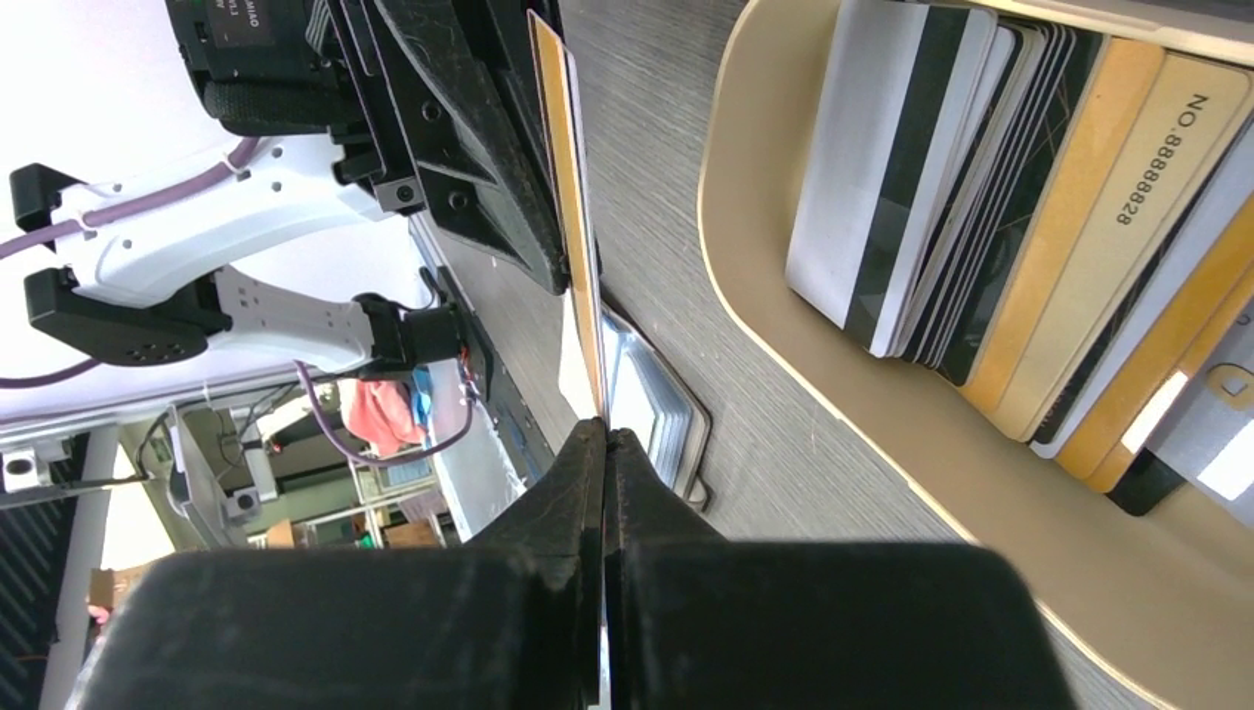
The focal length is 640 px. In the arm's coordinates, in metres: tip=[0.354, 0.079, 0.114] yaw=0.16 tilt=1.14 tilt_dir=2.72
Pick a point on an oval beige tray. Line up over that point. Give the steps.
Oval beige tray: at (1142, 580)
Spot straight below the gripper: (809, 389)
Offset right in the picture ~ 0.078 m
Offset up in the picture ~ -0.018 m
Picture right, in the arm's axes = (cos(yaw), sin(yaw)) = (cos(0.16), sin(0.16)) = (0.987, 0.159)
Picture up, in the arm's axes = (-sin(yaw), cos(yaw)) = (-0.159, 0.987)
Move = offset right * picture right + offset up * picture up = 0.078 * (0.987, 0.159) + (-0.018) * (-0.159, 0.987) = (0.080, -0.005) m
New position = tip + move = (0.354, 0.079) + (0.080, -0.005) = (0.434, 0.074) m
Distance to move = sqrt(0.080**2 + (-0.005)**2) = 0.080 m
Lined up before moving (within 0.02 m)? 0.080 >= 0.02, so no
